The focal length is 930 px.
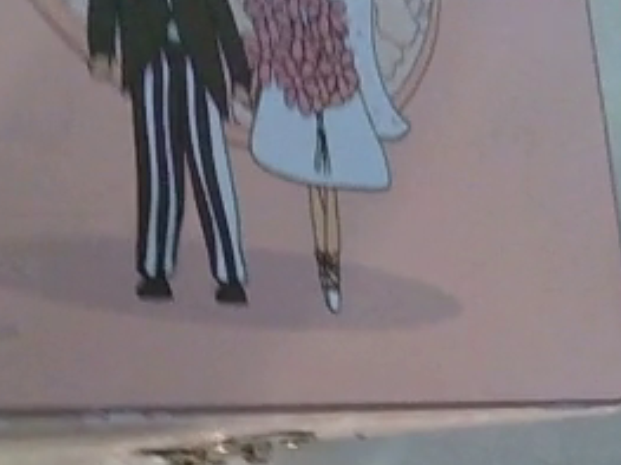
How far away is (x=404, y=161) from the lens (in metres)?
0.183

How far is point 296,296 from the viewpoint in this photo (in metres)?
0.153

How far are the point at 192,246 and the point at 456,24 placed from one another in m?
0.096

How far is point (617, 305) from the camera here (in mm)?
232

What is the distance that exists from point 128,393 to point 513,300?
10.1cm

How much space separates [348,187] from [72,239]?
60 mm

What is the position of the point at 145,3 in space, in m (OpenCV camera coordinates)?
(-0.025, -0.034, 0.143)

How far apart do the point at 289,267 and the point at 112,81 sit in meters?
0.041

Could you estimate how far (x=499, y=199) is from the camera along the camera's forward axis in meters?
0.204

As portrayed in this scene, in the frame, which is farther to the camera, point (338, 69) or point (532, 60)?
point (532, 60)

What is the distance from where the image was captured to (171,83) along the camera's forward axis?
0.470 feet

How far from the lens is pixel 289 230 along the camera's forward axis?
6.09 inches

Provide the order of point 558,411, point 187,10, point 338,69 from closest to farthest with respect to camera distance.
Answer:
point 187,10 < point 338,69 < point 558,411

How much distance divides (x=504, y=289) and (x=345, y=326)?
51mm

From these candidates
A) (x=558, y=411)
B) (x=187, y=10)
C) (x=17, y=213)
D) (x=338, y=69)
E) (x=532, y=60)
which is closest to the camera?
(x=17, y=213)

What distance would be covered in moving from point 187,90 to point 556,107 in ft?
0.375

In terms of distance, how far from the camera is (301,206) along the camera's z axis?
15.8 centimetres

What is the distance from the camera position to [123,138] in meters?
0.134

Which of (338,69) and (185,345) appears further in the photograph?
(338,69)

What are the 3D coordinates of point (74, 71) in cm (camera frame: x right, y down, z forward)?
(-3.3, -2.2, 13.0)

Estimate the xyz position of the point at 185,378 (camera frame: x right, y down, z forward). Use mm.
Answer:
(-18, 21, 131)

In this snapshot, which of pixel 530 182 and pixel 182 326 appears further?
pixel 530 182

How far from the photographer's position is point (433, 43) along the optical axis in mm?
199
